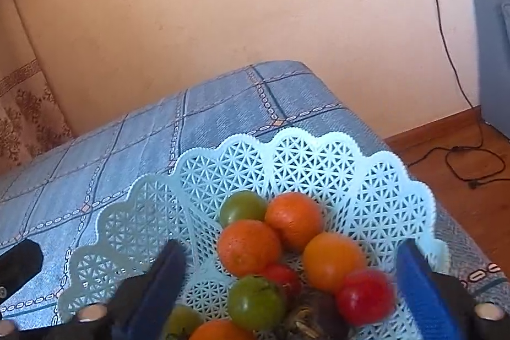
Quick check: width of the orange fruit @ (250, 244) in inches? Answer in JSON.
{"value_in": 1.5}

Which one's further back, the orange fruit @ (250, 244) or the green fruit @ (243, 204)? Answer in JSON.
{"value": "green fruit"}

